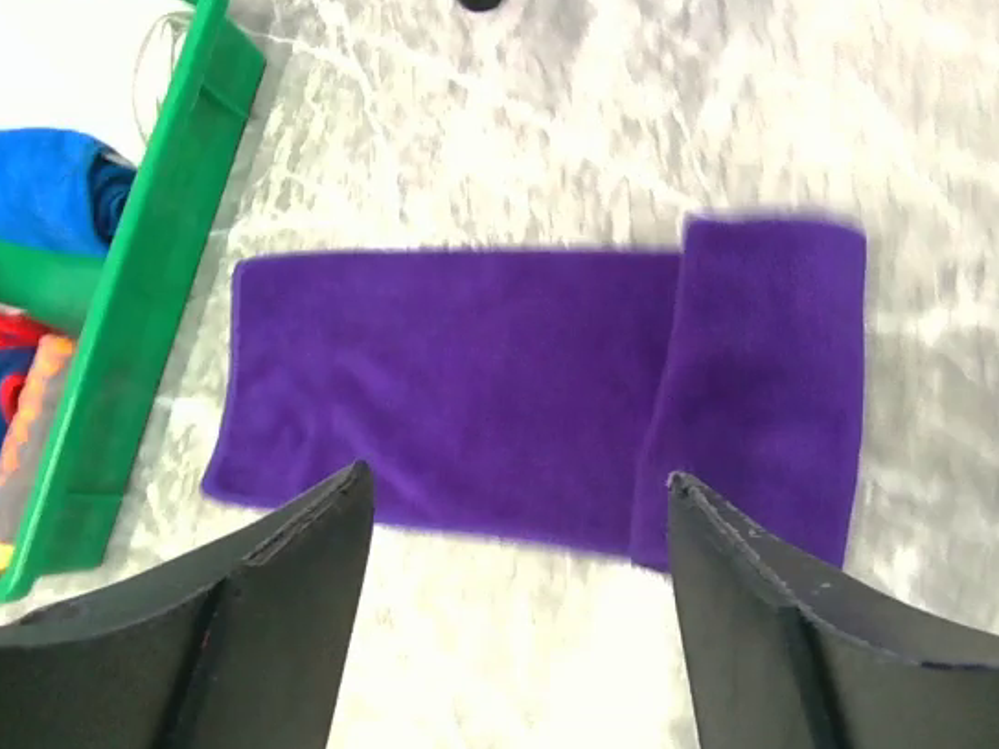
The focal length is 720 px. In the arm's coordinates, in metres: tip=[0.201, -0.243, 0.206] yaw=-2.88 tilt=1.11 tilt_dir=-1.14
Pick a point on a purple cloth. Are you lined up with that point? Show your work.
Purple cloth: pixel (523, 392)
Where the gripper would land if it went straight down: (659, 519)
Offset right in the image ≈ -0.072 m
Offset up in the image ≈ 0.064 m
Image right, in the arm's axes = (cos(yaw), sin(yaw)) = (cos(-2.88), sin(-2.88)) = (-0.966, -0.259)
Image up, in the arm's axes = (-sin(yaw), cos(yaw)) = (0.259, -0.966)
Move = offset right · image right + offset up · image up = -0.072 · (-0.966, -0.259) + 0.064 · (0.259, -0.966) = (0.086, -0.043) m
New position = tip + move = (0.201, -0.243) + (0.086, -0.043) = (0.287, -0.286) m
Distance to move = √(0.086² + (-0.043)²) = 0.096 m
Lined up (within 0.02 m)? 0.096 ≥ 0.02, so no
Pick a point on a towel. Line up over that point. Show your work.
Towel: pixel (45, 190)
Where the gripper would land if it went straight down: (659, 519)
Offset right in the image ≈ -0.358 m
Offset up in the image ≈ 0.193 m
Image right, in the arm's axes = (cos(yaw), sin(yaw)) = (cos(-2.88), sin(-2.88)) = (-0.966, -0.259)
Image up, in the arm's axes = (-sin(yaw), cos(yaw)) = (0.259, -0.966)
Move = offset right · image right + offset up · image up = -0.358 · (-0.966, -0.259) + 0.193 · (0.259, -0.966) = (0.396, -0.094) m
New position = tip + move = (0.201, -0.243) + (0.396, -0.094) = (0.597, -0.337) m
Distance to move = √(0.396² + (-0.094)²) = 0.407 m
Lined up already (within 0.02 m)? 0.407 ≥ 0.02, so no
